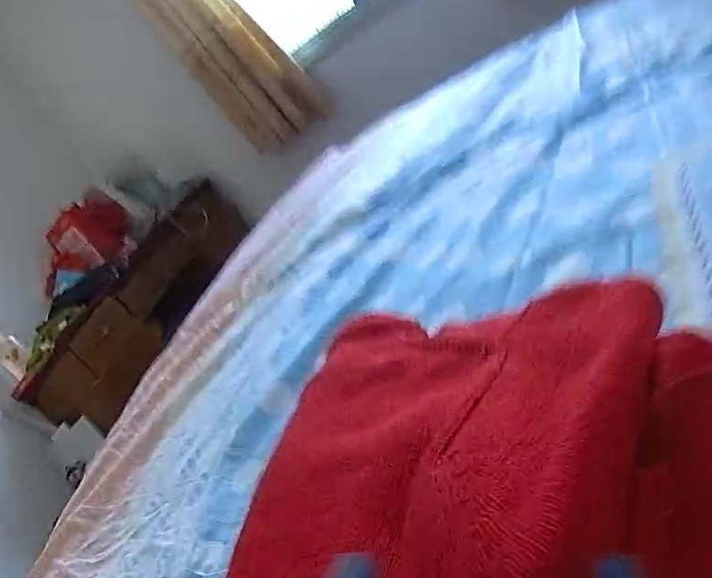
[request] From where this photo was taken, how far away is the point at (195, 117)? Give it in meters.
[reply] 2.415 m
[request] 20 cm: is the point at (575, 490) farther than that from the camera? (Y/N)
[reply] N
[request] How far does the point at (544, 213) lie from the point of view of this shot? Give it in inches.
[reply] 15.1 in
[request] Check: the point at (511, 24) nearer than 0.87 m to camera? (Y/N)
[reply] N
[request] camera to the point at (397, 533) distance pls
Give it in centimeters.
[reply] 16.8 cm
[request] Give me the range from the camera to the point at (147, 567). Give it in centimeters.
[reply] 42.5 cm
